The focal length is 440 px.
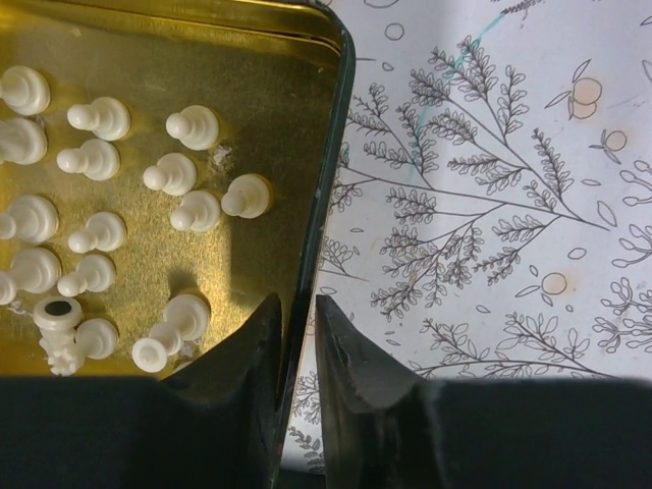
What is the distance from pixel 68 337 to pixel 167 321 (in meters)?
0.047

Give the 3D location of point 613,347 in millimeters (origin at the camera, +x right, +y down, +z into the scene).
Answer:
(111, 40, 175)

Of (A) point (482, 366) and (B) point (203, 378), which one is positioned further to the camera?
(A) point (482, 366)

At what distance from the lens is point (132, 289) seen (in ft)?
0.581

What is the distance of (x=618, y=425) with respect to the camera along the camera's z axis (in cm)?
3.3

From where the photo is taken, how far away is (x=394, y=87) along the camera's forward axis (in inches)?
6.30

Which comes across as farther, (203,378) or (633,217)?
(633,217)

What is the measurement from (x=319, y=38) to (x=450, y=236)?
8.6 centimetres

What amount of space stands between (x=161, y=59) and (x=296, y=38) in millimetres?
50

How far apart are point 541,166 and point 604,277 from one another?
49 mm

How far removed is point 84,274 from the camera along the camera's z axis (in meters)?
0.173

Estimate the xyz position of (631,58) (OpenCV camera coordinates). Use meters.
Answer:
(0.102, -0.062, 0.153)

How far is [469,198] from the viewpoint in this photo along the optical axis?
6.57 inches

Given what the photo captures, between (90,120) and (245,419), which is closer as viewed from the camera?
(245,419)

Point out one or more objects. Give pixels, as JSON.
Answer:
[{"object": "gold tin", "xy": [329, 152]}]

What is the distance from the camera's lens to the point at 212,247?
170 mm

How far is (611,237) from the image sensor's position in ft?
0.546

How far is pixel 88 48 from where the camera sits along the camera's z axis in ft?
0.519
